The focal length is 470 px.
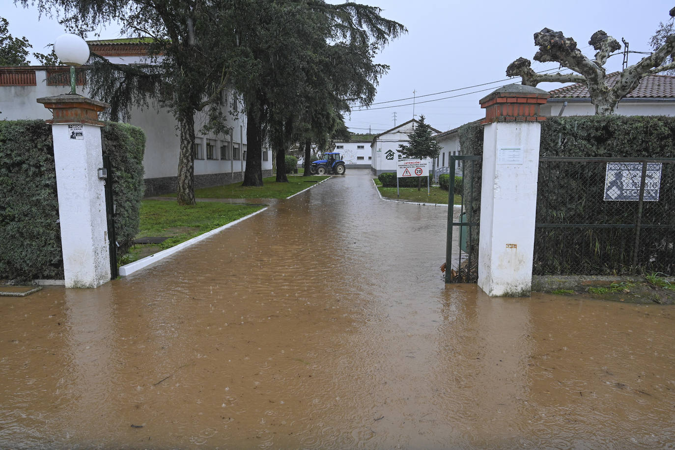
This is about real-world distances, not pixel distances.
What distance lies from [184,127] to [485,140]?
12817 millimetres

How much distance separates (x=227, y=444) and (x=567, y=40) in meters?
10.6

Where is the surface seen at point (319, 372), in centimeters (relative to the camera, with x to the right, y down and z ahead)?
(-15, 123, 390)

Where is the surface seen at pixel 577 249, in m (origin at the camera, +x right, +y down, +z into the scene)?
(3.41, 0.35, 6.63)

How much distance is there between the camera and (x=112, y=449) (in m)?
2.90

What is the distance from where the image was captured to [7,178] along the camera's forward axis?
6258 millimetres

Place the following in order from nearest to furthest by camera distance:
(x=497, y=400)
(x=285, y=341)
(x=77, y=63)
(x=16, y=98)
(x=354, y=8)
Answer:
(x=497, y=400)
(x=285, y=341)
(x=77, y=63)
(x=16, y=98)
(x=354, y=8)

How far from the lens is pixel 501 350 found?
4426mm

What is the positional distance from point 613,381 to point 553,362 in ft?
1.59

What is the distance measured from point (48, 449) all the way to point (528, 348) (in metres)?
3.96

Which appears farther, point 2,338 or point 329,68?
point 329,68

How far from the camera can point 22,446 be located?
9.56 feet

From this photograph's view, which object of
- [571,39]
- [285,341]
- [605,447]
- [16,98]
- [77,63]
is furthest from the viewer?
[16,98]

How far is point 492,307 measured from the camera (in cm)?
576

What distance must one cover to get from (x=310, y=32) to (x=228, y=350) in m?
13.7

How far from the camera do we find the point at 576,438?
9.98ft

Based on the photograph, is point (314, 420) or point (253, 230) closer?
point (314, 420)

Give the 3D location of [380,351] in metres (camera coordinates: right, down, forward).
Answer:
(0.40, 1.18, 4.37)

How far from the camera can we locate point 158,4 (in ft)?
48.1

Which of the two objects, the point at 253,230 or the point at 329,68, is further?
the point at 329,68

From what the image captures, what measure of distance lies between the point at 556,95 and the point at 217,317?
18.7 metres

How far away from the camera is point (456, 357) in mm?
4250

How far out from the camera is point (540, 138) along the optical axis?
6.11 metres
